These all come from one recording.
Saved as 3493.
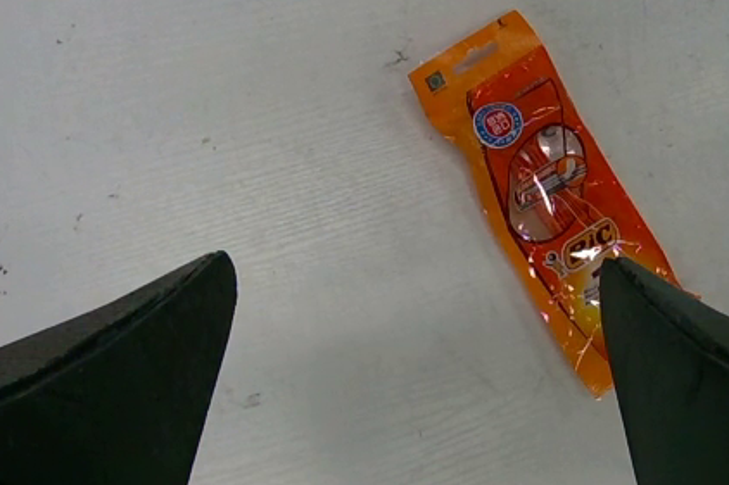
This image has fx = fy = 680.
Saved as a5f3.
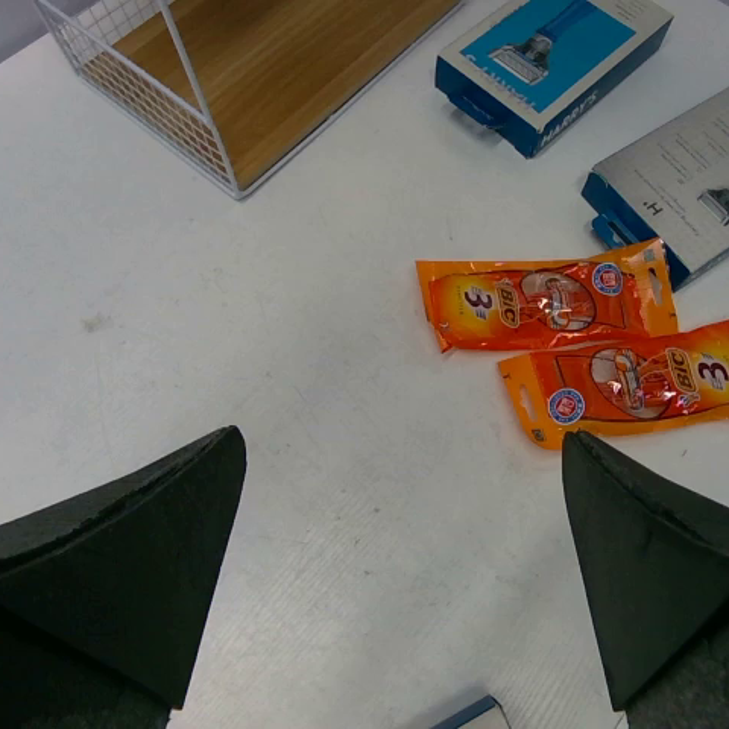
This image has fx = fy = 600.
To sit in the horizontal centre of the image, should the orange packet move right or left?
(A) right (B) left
B
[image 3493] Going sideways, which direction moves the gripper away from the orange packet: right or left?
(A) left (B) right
A
